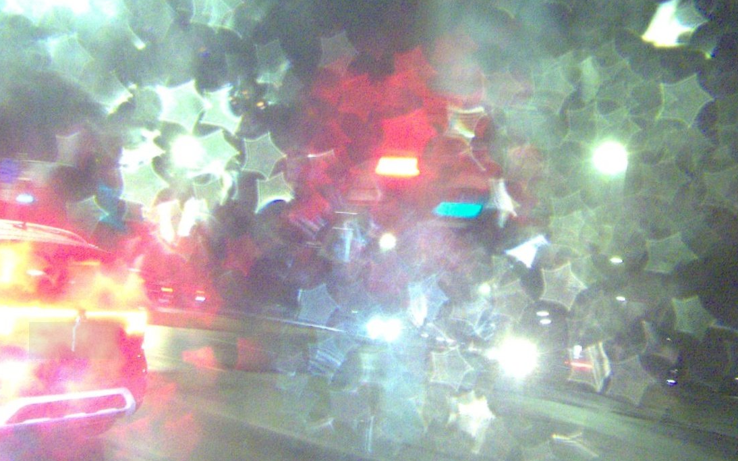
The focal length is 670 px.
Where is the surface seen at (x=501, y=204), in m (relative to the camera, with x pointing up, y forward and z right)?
(0.28, 7.64, 1.50)

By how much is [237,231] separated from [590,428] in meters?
67.2

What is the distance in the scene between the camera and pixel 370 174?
37.3 ft

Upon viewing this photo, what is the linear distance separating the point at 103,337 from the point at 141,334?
1.21 ft

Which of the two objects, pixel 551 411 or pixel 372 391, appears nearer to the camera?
pixel 372 391

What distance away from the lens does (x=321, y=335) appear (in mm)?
25209

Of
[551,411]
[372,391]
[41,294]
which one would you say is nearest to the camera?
[41,294]

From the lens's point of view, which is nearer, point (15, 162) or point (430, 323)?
point (430, 323)

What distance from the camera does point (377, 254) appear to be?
11.2 metres

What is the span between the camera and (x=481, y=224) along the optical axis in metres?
7.74

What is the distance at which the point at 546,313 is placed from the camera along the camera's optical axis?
25.5ft

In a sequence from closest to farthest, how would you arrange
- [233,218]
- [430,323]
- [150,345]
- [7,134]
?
[150,345], [430,323], [7,134], [233,218]

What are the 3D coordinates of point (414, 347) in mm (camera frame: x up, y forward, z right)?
(-1141, 6713, 459)

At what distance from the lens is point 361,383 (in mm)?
11476

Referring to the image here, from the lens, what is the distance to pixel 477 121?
7.16m

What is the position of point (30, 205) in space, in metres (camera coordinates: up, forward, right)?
(0.58, 16.21, -8.38)

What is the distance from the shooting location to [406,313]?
6.69m

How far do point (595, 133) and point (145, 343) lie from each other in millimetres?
5710

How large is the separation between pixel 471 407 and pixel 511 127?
5.00 meters

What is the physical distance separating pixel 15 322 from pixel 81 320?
0.41m

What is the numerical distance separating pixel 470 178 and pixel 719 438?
378 inches

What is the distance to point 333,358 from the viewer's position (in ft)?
52.7

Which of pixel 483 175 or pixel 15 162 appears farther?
pixel 15 162
